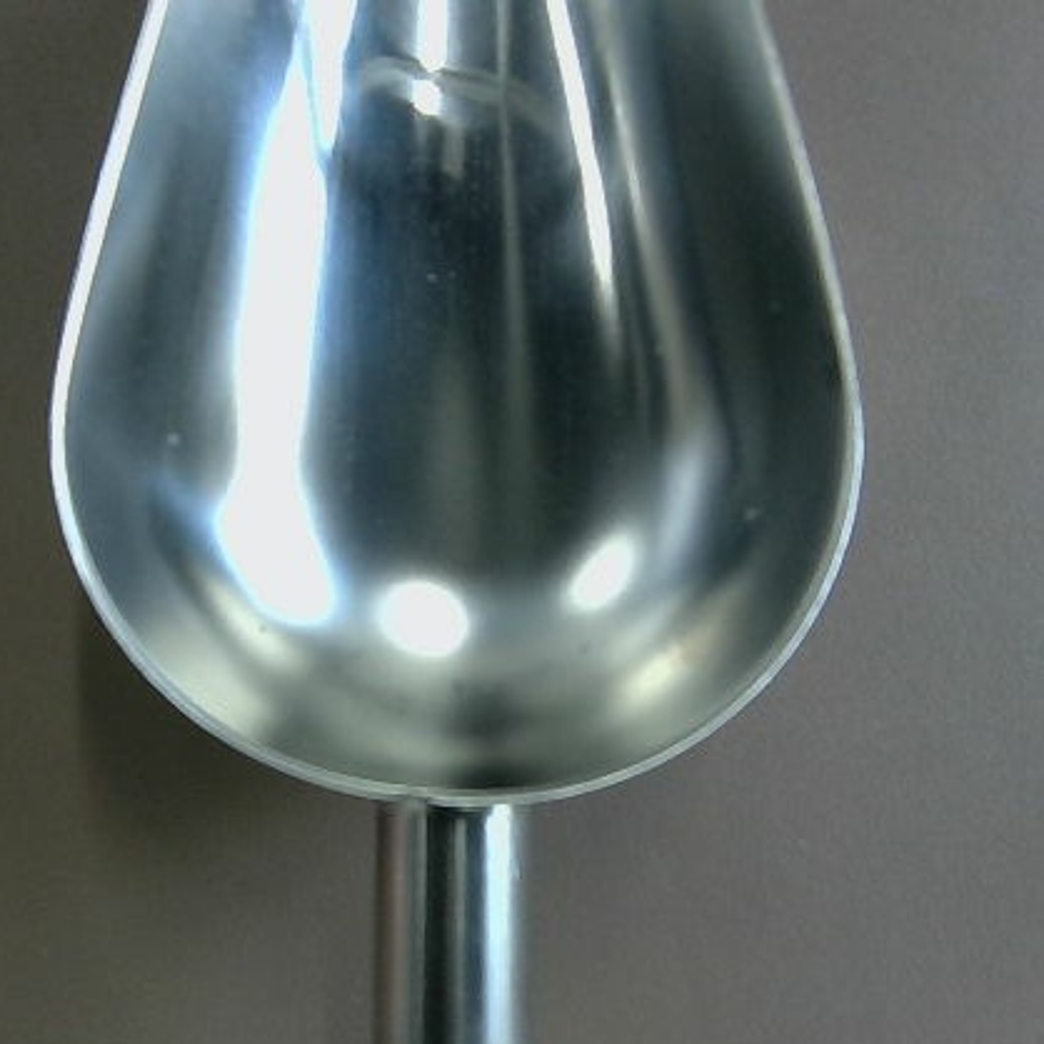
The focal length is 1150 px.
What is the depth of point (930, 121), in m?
0.181
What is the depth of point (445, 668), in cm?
16.1
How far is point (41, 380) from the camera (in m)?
0.181
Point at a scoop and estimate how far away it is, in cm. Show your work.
Pixel: (460, 423)
Endpoints: (93, 599), (822, 599)
Size in pixels = 822 - 93 = 729 px
Actual size ≈ 10.1 cm
Depth = focal length × actual size / size in pixels = 1150 × 10.1 / 729 = 15.9 cm
